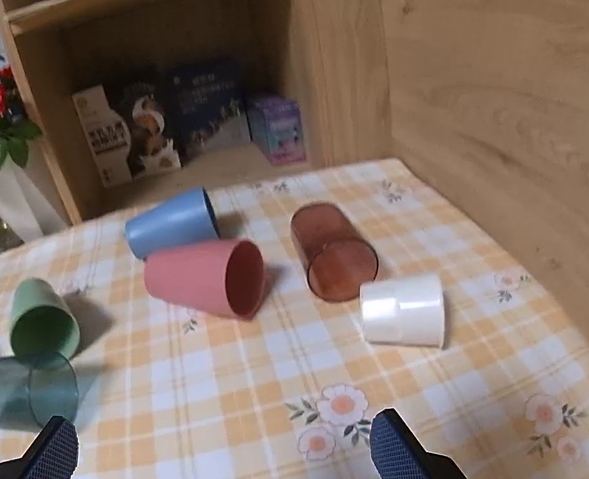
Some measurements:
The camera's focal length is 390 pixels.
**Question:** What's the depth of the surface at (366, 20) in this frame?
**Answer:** Around 554 mm.

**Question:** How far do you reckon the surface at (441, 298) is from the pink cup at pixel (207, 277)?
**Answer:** Around 193 mm.

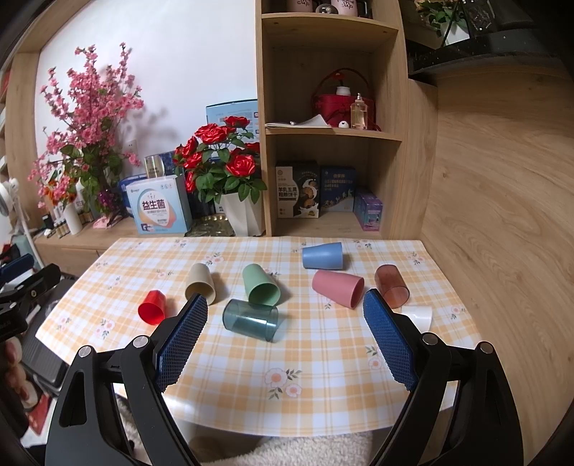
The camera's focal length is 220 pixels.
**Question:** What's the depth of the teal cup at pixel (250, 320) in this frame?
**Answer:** Around 377 mm.

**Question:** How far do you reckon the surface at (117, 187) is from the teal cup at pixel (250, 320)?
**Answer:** Around 1140 mm.

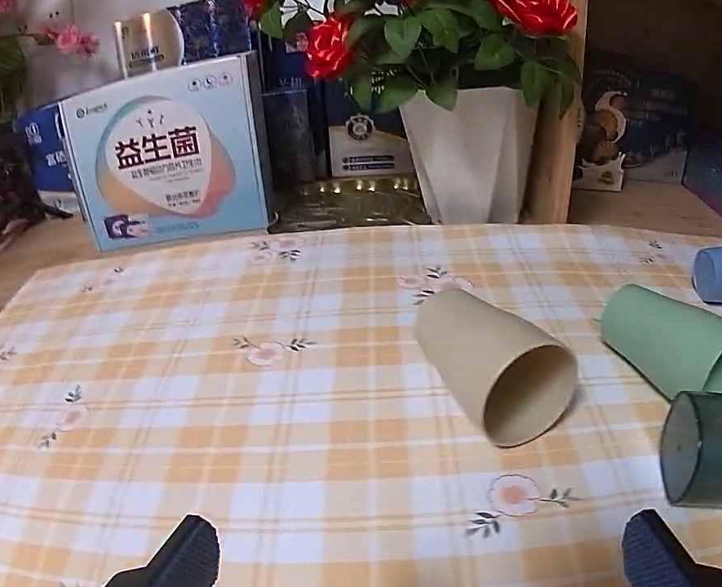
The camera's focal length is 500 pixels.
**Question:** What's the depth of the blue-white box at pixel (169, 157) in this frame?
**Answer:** Around 615 mm.

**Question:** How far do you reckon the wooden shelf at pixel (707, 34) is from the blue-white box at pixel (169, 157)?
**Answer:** Around 935 mm.

